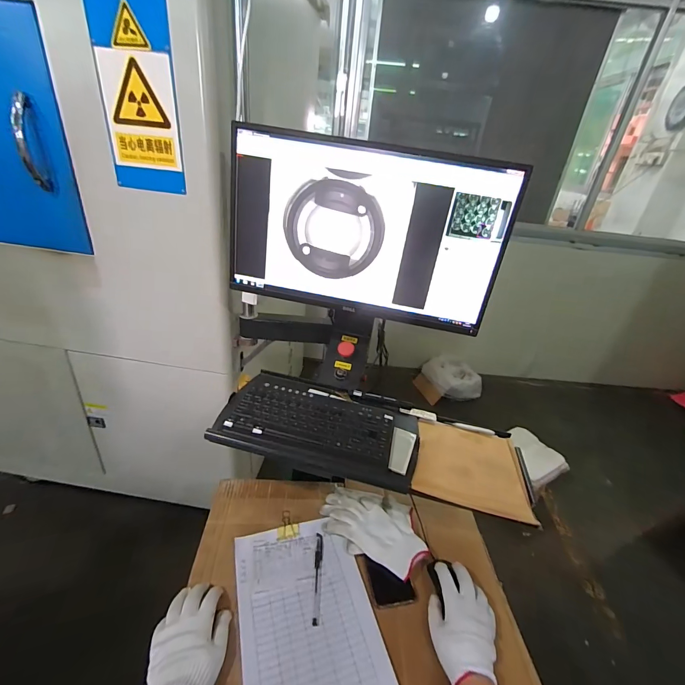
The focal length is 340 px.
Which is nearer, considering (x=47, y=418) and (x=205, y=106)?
(x=205, y=106)

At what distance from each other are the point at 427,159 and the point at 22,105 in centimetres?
82.4

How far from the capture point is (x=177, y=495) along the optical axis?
129.7 cm

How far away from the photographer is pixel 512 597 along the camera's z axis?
4.358ft

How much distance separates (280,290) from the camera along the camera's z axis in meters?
0.769

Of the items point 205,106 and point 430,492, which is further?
point 205,106

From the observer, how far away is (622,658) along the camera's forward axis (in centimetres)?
105.6

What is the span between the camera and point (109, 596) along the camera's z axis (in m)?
1.260

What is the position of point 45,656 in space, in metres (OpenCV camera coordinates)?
(-0.978, 1.035, 1.130)

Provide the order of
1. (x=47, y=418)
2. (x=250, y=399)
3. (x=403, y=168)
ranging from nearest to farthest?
(x=403, y=168) → (x=250, y=399) → (x=47, y=418)

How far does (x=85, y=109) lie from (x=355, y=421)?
2.755 ft

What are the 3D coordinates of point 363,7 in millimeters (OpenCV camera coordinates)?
(91, -1426, 1461)

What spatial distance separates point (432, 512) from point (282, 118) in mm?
1287

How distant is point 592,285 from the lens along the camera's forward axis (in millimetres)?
2063

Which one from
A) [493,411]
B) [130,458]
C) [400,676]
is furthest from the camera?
[493,411]

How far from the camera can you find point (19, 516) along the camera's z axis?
1.281 metres

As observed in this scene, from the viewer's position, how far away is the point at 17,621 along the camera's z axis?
44.90 inches

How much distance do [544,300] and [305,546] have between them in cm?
230.4

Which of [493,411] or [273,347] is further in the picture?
[493,411]

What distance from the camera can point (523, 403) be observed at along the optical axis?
2.099 meters

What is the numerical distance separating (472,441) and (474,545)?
205 millimetres

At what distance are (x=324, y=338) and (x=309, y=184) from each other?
0.374m

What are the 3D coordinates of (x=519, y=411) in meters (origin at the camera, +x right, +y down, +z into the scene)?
(1.081, 0.425, 2.096)
